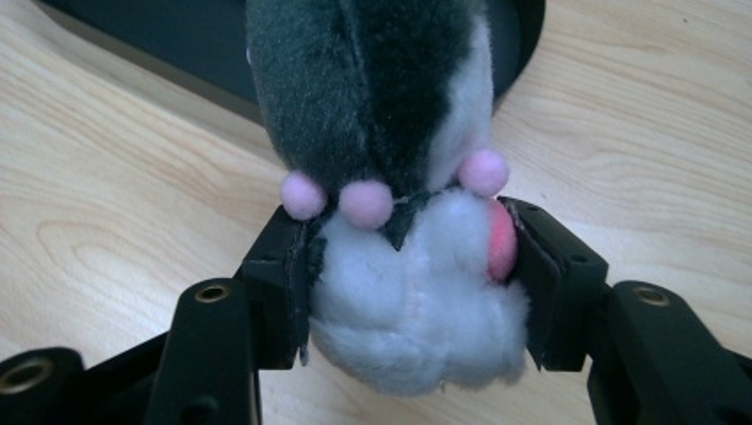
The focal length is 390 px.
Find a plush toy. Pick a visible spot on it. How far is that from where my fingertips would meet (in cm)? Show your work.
Where the fingertips would meet: pixel (405, 234), depth ≈ 11.2 cm
Plush toy: pixel (371, 66), depth ≈ 6.6 cm
Forward = object depth - fingertip depth = 6.6 - 11.2 = -4.6 cm
Right of the fingertips ≈ -0.9 cm
Down from the fingertips ≈ -3.1 cm
Total distance = √(forward² + right² + down²) = √((-4.6)² + (-0.9)² + (-3.1)²) = 5.6 cm
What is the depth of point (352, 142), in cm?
7.0
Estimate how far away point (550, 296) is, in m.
0.075
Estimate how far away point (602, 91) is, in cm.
19.8
